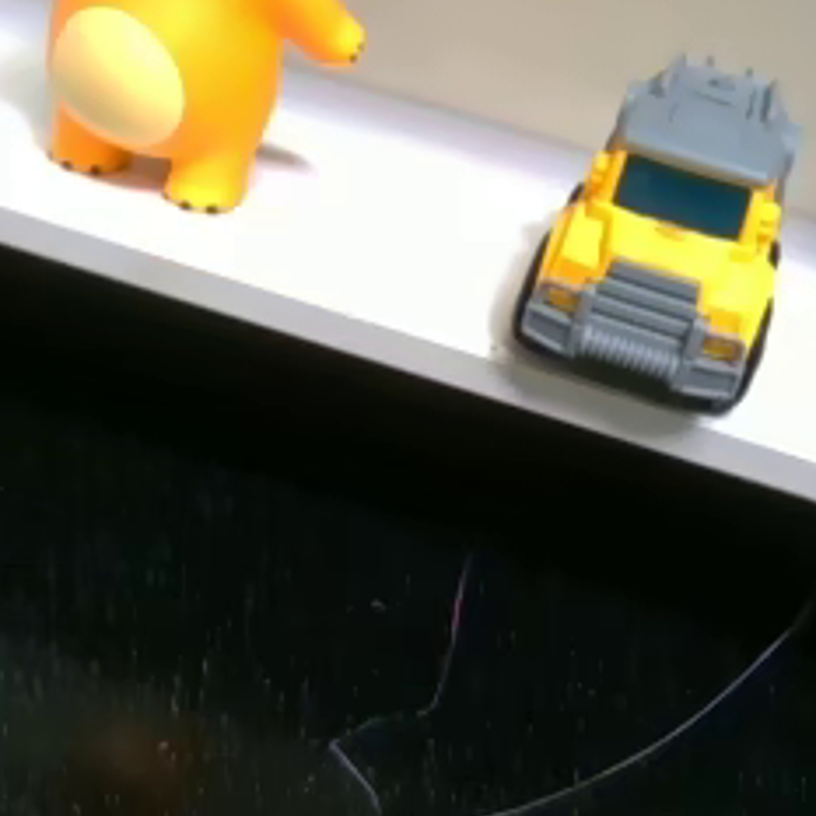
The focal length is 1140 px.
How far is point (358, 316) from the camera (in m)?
0.305
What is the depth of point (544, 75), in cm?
44.8
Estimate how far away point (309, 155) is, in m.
0.393
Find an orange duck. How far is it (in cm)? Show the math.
Pixel: (169, 29)
Endpoints: (50, 42), (365, 42)
Apparent size = 365 - 50 = 315 px
Actual size ≈ 8.7 cm
Depth = focal length × actual size / apparent size = 1140 × 8.7 / 315 = 31.5 cm
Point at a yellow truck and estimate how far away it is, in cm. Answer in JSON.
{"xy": [674, 204], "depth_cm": 27.7}
